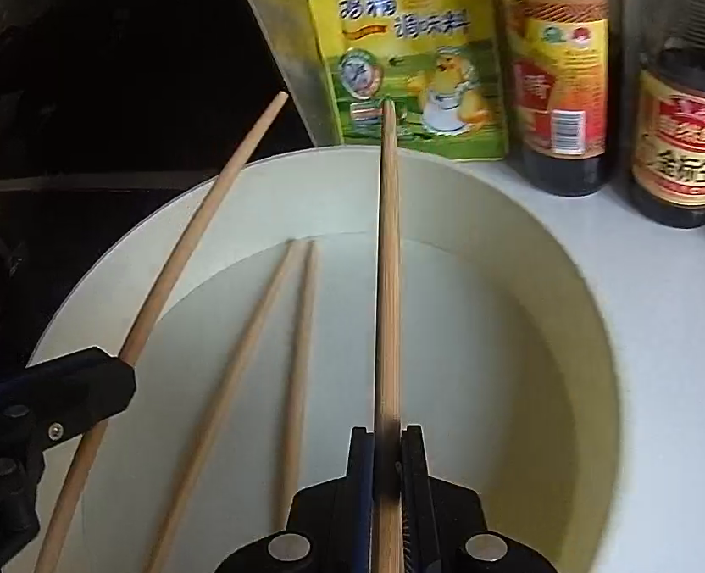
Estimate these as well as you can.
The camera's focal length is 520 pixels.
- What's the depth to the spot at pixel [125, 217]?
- 18 inches.
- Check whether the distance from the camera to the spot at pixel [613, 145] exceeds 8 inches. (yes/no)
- Yes.
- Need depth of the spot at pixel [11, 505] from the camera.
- 3 inches.
